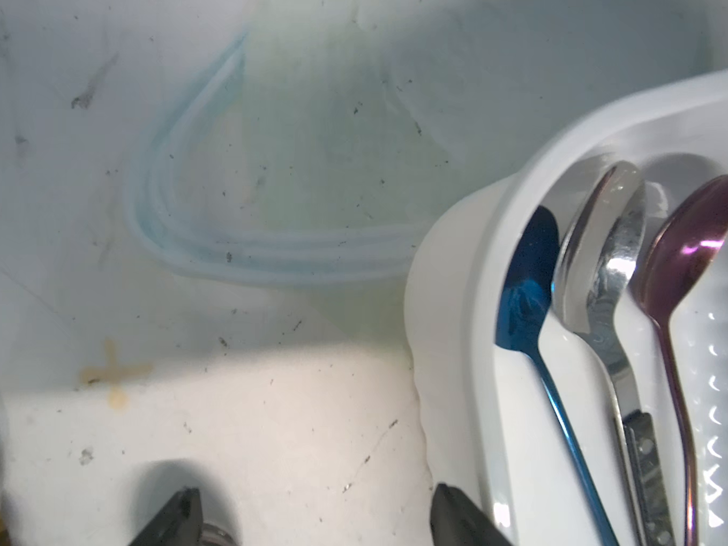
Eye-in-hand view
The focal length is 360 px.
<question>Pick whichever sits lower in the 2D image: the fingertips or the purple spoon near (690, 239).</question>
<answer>The fingertips</answer>
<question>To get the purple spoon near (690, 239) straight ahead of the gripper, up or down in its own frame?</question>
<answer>Up</answer>
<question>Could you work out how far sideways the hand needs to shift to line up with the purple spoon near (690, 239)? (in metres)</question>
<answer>Right 0.132 metres</answer>
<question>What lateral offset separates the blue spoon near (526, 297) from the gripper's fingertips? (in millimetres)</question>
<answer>Right 73 millimetres</answer>
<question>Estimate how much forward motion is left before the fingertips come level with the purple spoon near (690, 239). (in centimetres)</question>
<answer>5.9 centimetres</answer>
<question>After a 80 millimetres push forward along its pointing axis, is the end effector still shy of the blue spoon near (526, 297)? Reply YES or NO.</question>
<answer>NO</answer>
